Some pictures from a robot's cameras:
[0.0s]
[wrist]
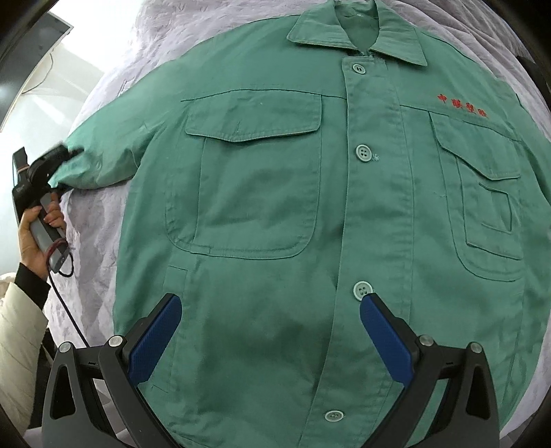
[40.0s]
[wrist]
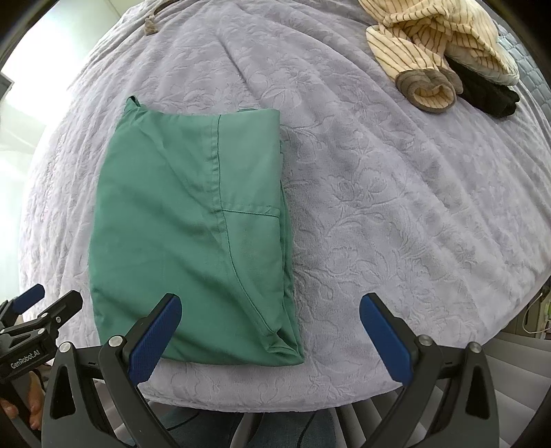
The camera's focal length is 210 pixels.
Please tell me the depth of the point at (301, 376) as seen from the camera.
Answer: Approximately 22.4 cm.
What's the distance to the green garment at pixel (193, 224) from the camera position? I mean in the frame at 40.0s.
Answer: Its depth is about 23.0 cm.
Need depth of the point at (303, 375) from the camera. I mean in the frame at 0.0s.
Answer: It's about 13.7 cm away.
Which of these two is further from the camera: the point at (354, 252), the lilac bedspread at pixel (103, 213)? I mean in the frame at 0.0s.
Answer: The lilac bedspread at pixel (103, 213) lies farther out.
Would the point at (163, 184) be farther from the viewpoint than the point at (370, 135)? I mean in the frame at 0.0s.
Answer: Yes
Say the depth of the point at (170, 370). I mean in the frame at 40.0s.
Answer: It's about 23.1 cm away.
